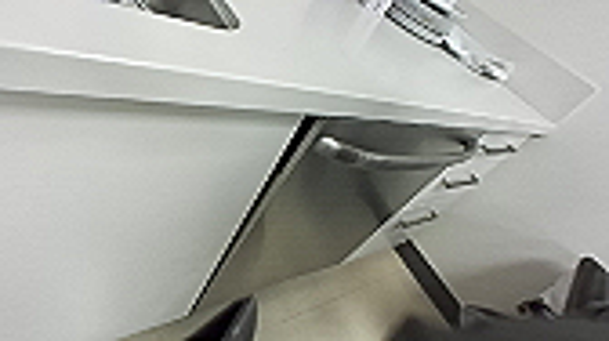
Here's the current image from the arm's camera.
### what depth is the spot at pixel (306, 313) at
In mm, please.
About 1215 mm from the camera.

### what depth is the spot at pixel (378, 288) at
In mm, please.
About 1472 mm from the camera.

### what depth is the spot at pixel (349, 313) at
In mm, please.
About 1304 mm from the camera.

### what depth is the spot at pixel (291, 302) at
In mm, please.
About 1219 mm from the camera.

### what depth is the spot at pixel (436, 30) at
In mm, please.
About 1060 mm from the camera.

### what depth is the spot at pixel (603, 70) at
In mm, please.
About 1070 mm from the camera.

